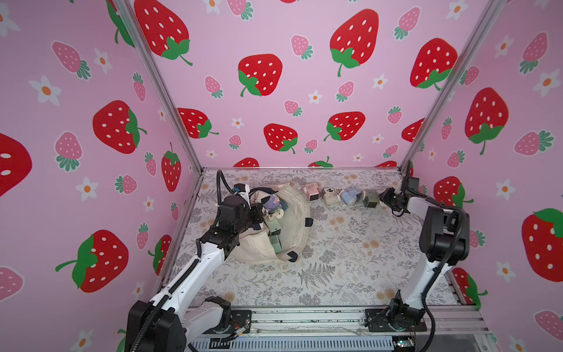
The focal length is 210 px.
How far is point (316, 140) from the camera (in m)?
1.14
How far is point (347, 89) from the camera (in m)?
0.93
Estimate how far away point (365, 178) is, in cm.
119.4
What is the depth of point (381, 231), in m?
0.99
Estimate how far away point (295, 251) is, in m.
0.85
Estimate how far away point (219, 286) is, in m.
0.83
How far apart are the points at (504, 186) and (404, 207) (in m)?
0.29
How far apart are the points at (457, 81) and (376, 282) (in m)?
0.87
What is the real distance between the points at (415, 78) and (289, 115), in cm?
55.6
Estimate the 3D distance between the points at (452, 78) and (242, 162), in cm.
104.7
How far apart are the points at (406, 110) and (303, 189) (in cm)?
61.2
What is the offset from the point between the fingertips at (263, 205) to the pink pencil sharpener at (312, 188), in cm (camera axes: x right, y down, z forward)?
21.6, -6.5, 25.5
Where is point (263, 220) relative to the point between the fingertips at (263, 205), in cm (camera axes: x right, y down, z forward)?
1.3, 4.5, -9.6
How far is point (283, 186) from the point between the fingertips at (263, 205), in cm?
11.7
